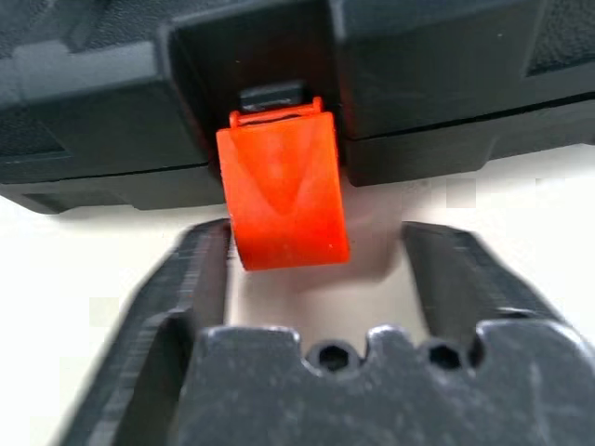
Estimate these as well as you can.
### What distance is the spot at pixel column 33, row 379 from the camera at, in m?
0.110

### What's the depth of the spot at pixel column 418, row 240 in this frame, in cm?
9.8

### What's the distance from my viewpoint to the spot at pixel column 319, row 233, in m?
0.087

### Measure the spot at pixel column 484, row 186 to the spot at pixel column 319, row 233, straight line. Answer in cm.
5.8

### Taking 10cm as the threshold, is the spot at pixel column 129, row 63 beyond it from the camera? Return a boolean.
false

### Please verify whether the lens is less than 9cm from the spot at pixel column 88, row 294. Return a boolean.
false

